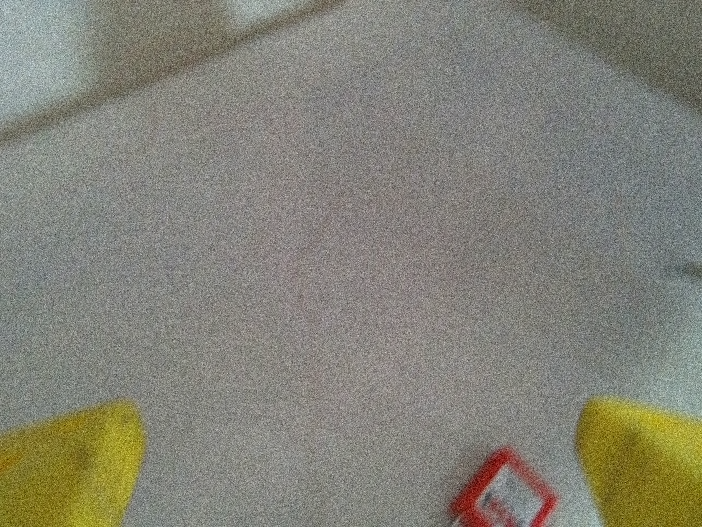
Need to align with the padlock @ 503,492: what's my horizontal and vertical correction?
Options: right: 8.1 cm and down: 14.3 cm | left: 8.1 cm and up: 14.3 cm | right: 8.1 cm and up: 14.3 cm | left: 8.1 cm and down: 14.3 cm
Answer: right: 8.1 cm and down: 14.3 cm
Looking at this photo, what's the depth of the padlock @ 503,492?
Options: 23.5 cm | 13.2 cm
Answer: 23.5 cm
